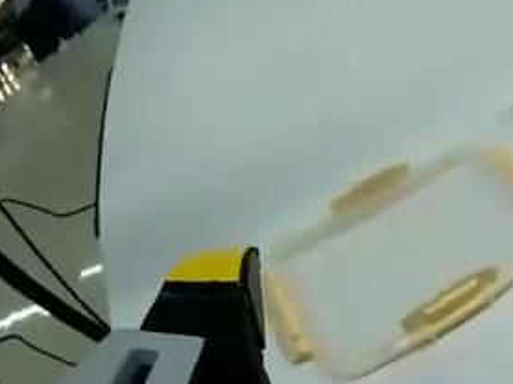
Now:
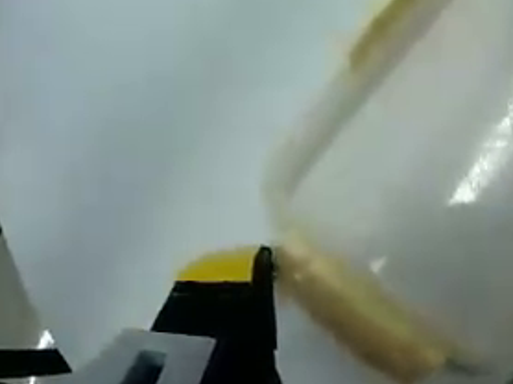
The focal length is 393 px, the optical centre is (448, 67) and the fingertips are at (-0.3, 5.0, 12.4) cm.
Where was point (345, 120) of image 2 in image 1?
[322, 240]
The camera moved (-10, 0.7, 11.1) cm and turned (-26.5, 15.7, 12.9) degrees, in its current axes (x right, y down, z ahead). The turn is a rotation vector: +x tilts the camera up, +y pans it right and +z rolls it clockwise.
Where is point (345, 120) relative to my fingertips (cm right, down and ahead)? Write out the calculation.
In image 1: (322, 240)
Lens distortion: too large to triangulate
Estimated depth: about 14.1 cm
Right of the camera = (x - centre x) * depth / focal length = (345 - 448) * 14.1 / 393 = -3.7 cm
Down from the camera = (y - centre y) * depth / focal length = (120 - 67) * 14.1 / 393 = 1.9 cm
Offset = (right, down, depth) - fingertips = (-3.7, 1.9, 14.1) - (-0.3, 5.0, 12.4) = (-3.4, -3.1, 1.7) cm
Would closing now pinch that exact spot? no
